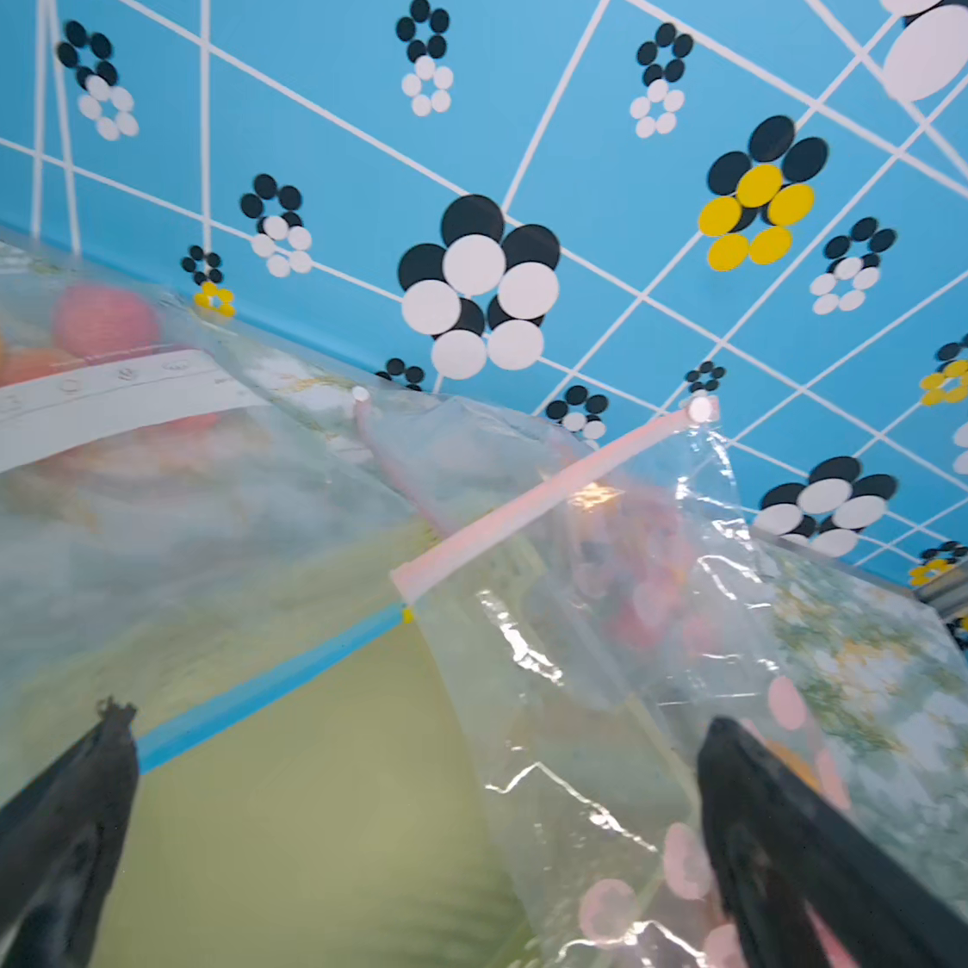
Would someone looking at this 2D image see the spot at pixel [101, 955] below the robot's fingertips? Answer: Yes.
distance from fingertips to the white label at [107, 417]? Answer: I'd put it at 0.270 meters.
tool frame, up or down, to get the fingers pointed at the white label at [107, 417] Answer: It's down.
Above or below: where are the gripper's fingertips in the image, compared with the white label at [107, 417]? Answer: In the image, the gripper's fingertips are below the white label at [107, 417].
